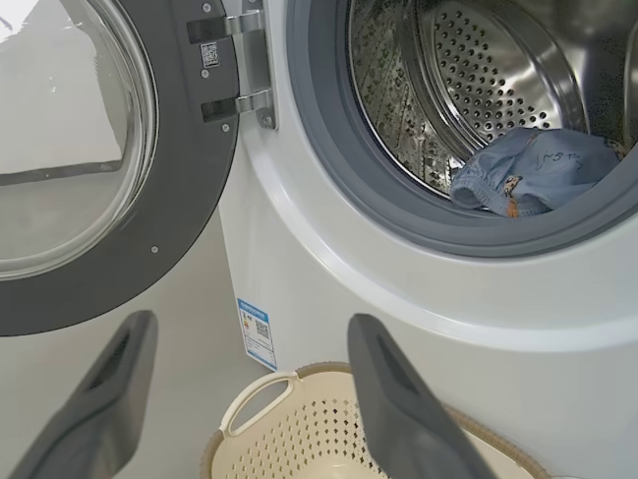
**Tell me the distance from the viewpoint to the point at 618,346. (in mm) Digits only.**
361

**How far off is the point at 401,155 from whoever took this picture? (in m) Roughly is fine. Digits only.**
0.66

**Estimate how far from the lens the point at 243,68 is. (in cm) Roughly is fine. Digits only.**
46

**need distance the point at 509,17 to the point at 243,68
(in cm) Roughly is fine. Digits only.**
36

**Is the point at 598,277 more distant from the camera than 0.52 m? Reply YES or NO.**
NO

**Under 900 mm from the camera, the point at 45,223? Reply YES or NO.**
YES

